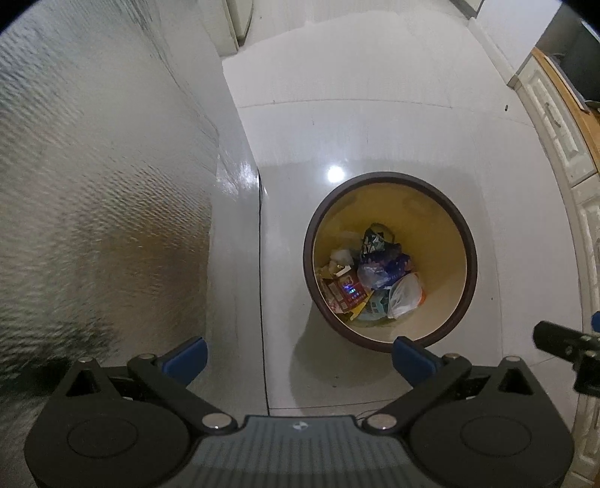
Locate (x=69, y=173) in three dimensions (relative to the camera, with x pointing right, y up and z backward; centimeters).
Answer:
(-9.4, 4.1, -8.0)

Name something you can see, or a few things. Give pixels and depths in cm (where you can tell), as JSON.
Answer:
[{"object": "glossy white tiled floor", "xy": [375, 131], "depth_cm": 67.0}, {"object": "wooden countertop", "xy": [575, 103]}, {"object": "dark blue patterned wrapper", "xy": [386, 264], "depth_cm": 50.8}, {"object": "translucent whitish plastic bag", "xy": [403, 296], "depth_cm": 51.3}, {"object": "red printed wrapper", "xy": [346, 294], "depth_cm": 51.8}]

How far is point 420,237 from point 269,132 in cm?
48.0

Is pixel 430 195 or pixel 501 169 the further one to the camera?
pixel 501 169

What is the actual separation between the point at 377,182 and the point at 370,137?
0.375m

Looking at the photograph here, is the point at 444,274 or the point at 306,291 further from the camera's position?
the point at 306,291

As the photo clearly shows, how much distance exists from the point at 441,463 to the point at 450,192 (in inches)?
29.22

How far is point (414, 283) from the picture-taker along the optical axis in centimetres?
51.4

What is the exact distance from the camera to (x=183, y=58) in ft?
0.566

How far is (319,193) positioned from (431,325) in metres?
0.404

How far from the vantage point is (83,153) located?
87mm

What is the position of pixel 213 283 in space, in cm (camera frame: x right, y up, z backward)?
(-8.5, -0.9, -27.1)

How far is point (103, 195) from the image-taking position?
0.360 feet

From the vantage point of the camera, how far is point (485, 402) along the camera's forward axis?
5.8 cm

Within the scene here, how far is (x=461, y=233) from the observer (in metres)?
0.362

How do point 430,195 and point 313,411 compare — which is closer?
point 430,195

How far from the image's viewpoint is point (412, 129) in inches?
26.34

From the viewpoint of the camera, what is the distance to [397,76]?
0.704 metres
